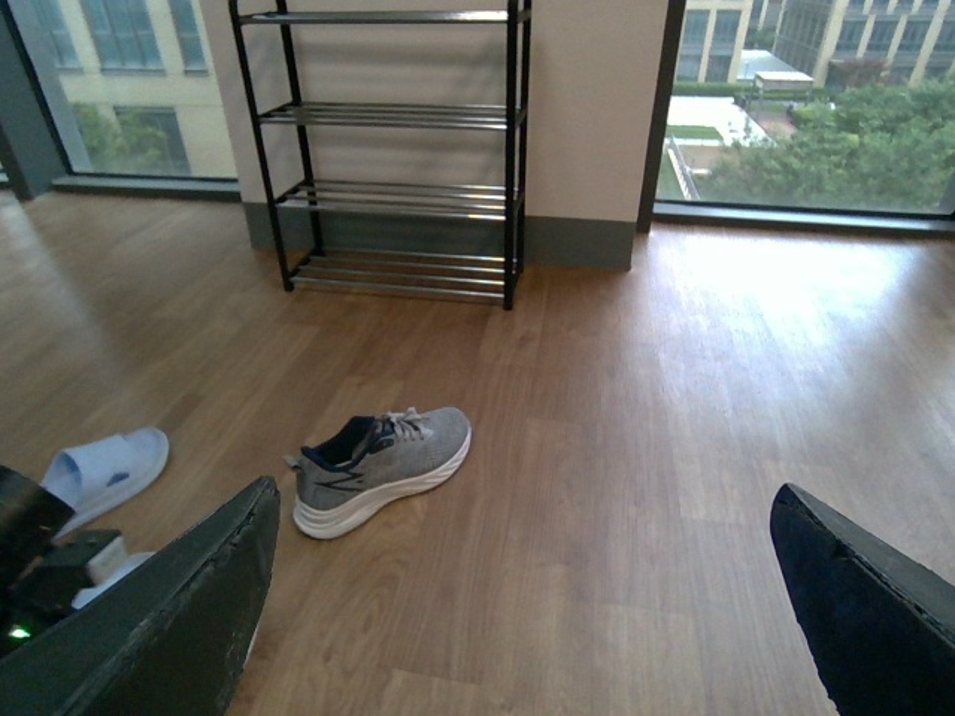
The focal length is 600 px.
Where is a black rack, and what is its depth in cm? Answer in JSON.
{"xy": [393, 272], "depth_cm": 138.9}
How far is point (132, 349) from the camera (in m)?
1.097
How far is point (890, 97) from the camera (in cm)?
147.4
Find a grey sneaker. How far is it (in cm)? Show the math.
Position in the image: (393, 455)
Endpoints: (296, 502), (463, 416)
Size in pixels = √((463 - 296)² + (502 - 416)²) = 188 px
Physical size ≈ 24.6 cm
Depth = focal length × physical size / size in pixels = 600 × 24.6 / 188 = 78.5 cm
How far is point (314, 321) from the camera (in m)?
1.187
